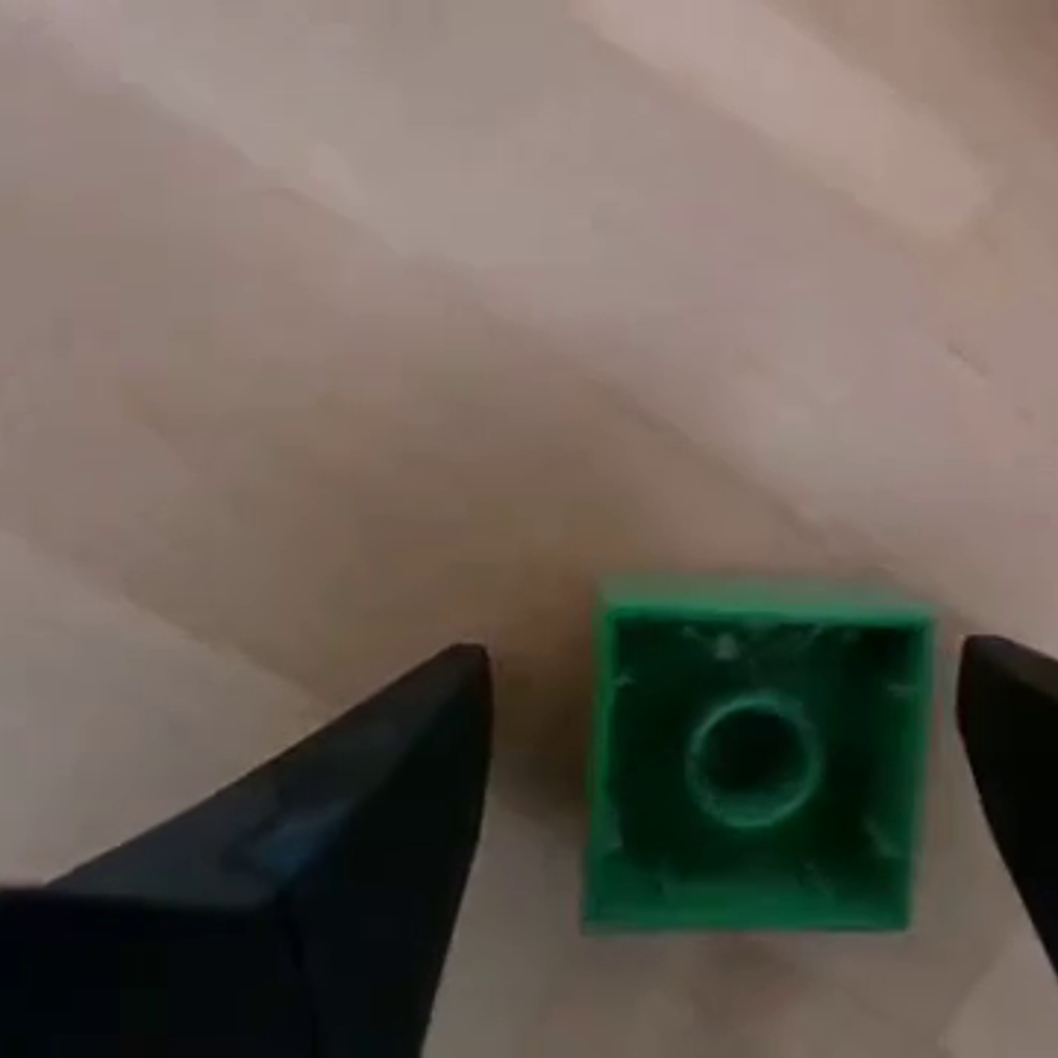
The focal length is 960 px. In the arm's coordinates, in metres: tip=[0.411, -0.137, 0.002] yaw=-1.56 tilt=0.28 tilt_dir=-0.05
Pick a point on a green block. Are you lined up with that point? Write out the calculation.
Green block: at (756, 762)
Going straight down, the gripper lands at: (727, 691)
Offset right in the image ≈ 0.002 m
Offset up in the image ≈ -0.005 m
Image right, in the arm's axes = (cos(yaw), sin(yaw)) = (cos(-1.56), sin(-1.56)) = (0.011, -1.000)
Image up, in the arm's axes = (-sin(yaw), cos(yaw)) = (1.000, 0.011)
Move = offset right × image right + offset up × image up = 0.002 × (0.011, -1.000) + (-0.005) × (1.000, 0.011) = (-0.005, -0.002) m
Target = tip + move = (0.411, -0.137) + (-0.005, -0.002) = (0.406, -0.139) m
Distance to move = √((-0.005)² + (-0.002)²) = 0.005 m
Lined up (within 0.02 m)? 0.005 < 0.02, so yes
